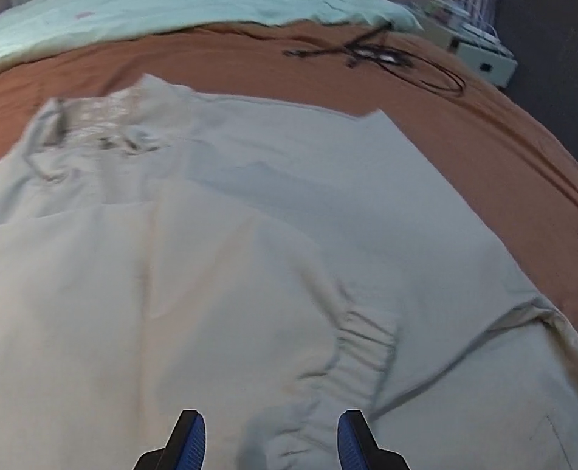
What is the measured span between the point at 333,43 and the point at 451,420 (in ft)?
2.06

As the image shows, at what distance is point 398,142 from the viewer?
404mm

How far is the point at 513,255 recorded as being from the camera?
31.5 cm

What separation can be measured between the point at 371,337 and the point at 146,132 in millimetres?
299

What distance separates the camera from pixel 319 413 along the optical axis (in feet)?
0.58

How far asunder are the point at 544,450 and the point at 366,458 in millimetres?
211

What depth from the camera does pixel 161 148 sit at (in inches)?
13.65

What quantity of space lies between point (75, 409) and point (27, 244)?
0.15m

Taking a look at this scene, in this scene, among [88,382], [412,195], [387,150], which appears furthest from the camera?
[387,150]

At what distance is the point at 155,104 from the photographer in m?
0.38

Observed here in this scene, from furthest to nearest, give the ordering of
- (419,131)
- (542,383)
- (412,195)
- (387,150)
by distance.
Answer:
(419,131), (387,150), (412,195), (542,383)

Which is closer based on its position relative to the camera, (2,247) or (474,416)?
(474,416)

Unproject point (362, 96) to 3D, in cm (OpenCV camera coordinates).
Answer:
(10.2, -19.7, 48.9)

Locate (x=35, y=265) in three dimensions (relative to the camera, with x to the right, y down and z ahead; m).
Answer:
(-0.189, 0.013, 0.233)

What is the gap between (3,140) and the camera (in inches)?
14.02

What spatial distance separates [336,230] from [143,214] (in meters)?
0.15

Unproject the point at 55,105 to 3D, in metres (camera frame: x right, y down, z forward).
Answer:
(-0.259, -0.166, 0.352)

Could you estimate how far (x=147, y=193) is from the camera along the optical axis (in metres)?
0.30

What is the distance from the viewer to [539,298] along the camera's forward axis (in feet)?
0.86

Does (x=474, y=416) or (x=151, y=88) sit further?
(x=151, y=88)

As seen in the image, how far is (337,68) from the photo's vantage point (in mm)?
547

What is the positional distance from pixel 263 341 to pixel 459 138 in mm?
410

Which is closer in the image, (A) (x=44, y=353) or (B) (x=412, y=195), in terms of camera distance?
(A) (x=44, y=353)
